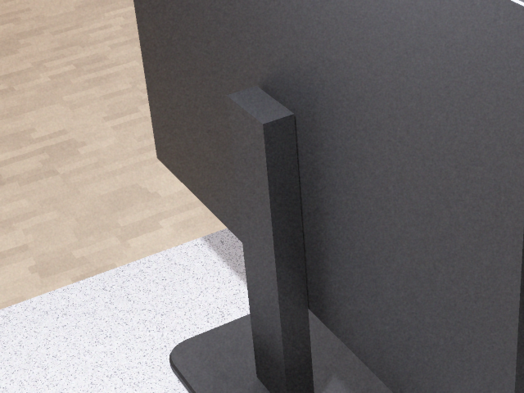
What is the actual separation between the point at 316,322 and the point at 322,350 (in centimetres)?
3.8

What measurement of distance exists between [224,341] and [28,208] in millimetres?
1987

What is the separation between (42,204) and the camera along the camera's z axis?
9.519ft

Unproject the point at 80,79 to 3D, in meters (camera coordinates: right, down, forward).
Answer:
(-0.579, -0.372, 3.531)

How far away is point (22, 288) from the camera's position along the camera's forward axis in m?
2.587

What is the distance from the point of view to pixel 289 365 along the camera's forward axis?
2.889 feet

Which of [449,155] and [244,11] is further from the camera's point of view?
[244,11]

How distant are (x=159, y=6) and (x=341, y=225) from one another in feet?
0.968

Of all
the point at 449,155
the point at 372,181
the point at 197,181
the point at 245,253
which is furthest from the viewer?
the point at 197,181

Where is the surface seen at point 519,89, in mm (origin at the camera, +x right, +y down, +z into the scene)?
(125, -52, 539)

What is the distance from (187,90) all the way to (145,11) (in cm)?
8.8

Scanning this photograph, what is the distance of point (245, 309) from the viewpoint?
1.044 meters

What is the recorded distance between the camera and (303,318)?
0.865 m

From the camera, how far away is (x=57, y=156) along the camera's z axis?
3113mm

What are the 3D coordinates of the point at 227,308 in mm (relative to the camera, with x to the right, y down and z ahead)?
(-33, 106, 1048)

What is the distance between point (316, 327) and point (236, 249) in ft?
0.542

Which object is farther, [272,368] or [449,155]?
[272,368]

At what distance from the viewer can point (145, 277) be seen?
1.101 m

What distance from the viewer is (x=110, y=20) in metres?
3.933

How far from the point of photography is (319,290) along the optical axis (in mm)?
835

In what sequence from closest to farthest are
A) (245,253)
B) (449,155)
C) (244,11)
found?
1. (449,155)
2. (244,11)
3. (245,253)

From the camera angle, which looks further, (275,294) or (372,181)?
(275,294)

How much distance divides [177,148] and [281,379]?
9.86 inches
